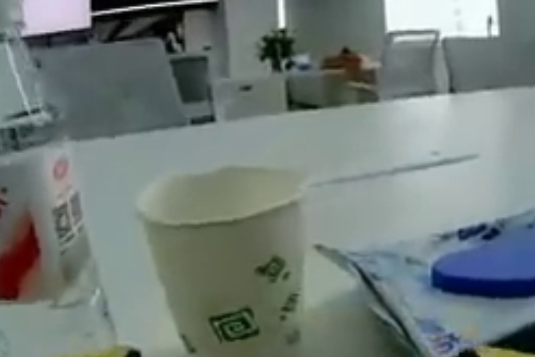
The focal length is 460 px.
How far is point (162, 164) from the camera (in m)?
0.64
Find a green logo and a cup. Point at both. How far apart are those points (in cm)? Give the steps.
Green logo: pixel (235, 325), depth ≈ 16.2 cm
Cup: pixel (225, 229), depth ≈ 15.2 cm
Offset across the image ≈ 3.9 cm
Depth offset = 16.2 − 15.2 = 1.0 cm
Total distance = √(offset across the image² + depth offset²) = √(3.9² + 1.0²) = 4.0 cm
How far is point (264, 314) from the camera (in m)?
0.16
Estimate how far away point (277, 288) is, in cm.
16.6
